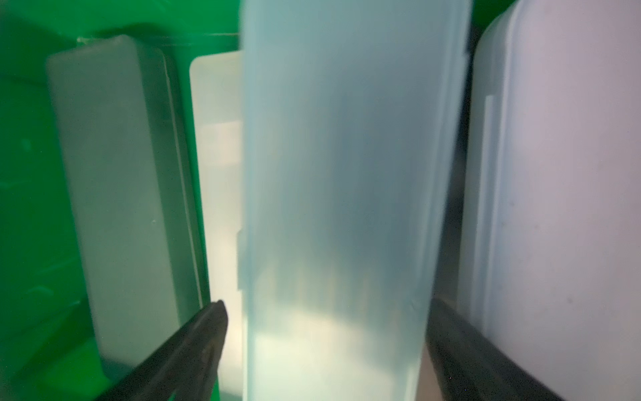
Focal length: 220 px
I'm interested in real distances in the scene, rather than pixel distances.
The distance of the point at (282,330) from the point at (205,91) is about 11.5 centimetres.
The distance of the point at (194,182) from the point at (167,350) is about 8.9 centimetres.
The distance of the point at (114,268) from the point at (56,210) is about 6.1 centimetres.
The extra depth of the point at (61,341) over the point at (167,350) is 9.0 centimetres.
